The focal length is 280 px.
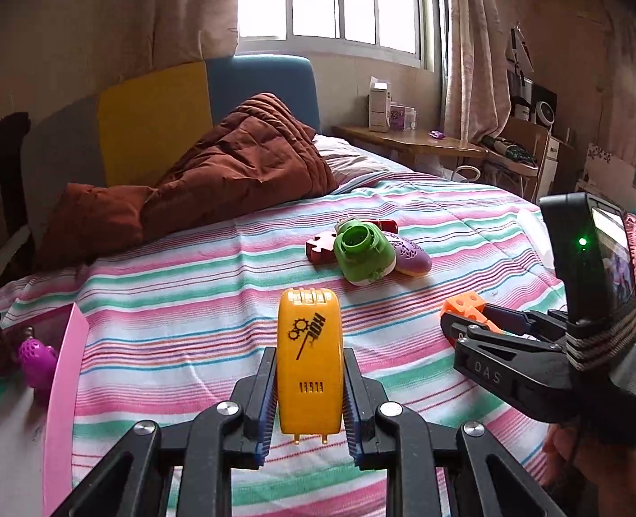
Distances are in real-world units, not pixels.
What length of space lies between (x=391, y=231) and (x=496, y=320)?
0.531ft

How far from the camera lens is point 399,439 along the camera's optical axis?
0.059 meters

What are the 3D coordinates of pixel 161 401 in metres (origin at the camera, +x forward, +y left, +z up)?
(0.143, 0.103, -0.093)

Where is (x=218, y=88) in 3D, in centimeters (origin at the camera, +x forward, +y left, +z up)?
(73.2, 31.1, 55.9)

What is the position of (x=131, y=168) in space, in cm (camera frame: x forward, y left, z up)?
(69.3, 57.8, 29.6)

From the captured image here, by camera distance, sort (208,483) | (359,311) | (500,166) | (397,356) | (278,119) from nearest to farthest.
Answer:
(208,483) → (397,356) → (359,311) → (278,119) → (500,166)

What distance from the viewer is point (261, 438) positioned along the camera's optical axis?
0.213 feet

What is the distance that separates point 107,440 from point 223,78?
96.1 cm

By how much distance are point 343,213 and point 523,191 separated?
1.937 meters

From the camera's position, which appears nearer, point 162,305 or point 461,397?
point 461,397

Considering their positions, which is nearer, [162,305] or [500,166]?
[162,305]

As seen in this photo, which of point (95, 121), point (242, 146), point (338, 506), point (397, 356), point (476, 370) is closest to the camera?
point (338, 506)

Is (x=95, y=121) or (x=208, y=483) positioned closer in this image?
(x=208, y=483)

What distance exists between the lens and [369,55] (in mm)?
1157

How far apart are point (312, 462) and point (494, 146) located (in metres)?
1.789

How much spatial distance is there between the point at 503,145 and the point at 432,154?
0.866 meters

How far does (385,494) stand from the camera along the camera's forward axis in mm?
101

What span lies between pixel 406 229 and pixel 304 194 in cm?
17.5

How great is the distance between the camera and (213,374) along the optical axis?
6.59 inches

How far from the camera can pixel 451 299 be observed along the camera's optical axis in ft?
0.702

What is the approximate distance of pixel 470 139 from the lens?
1.353 m

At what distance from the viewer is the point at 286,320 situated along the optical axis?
0.343 ft

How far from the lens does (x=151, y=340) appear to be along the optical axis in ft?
0.615
